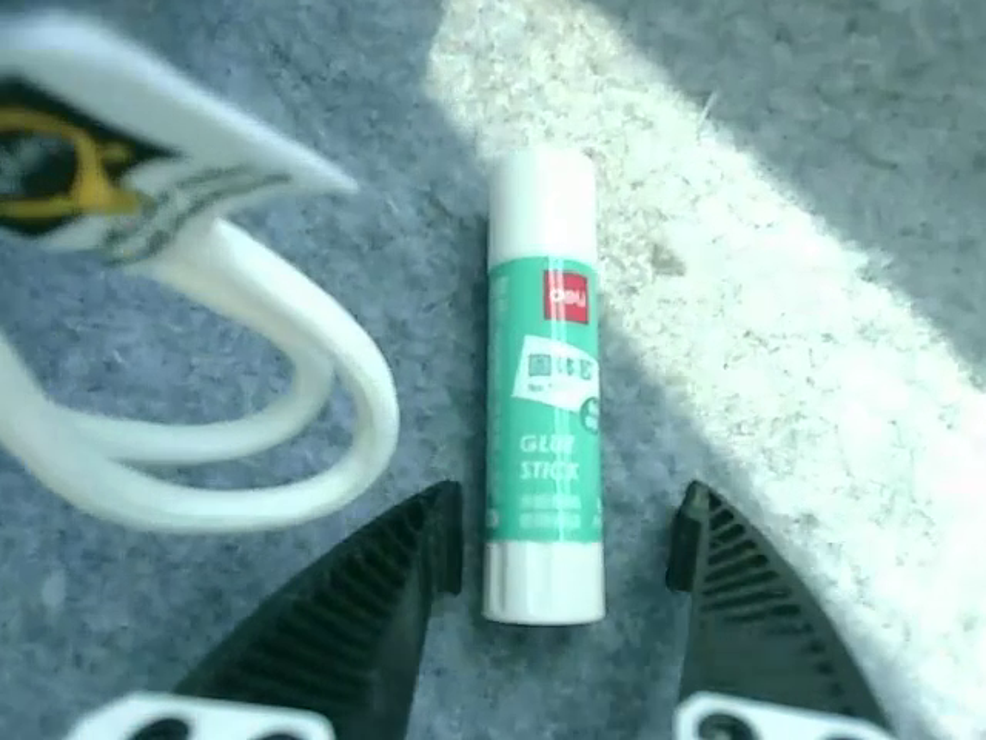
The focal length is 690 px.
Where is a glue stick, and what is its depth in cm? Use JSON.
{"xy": [543, 574], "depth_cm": 10.8}
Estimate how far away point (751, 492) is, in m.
0.127
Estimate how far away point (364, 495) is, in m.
0.128
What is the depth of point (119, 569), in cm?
12.6
